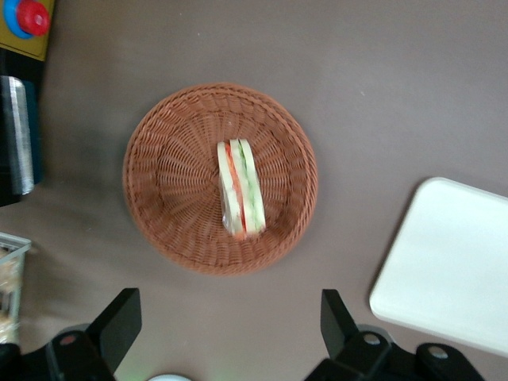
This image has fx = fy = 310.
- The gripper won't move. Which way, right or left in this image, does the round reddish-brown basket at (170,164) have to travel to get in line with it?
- Right.
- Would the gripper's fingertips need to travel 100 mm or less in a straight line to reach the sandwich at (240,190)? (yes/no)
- No.
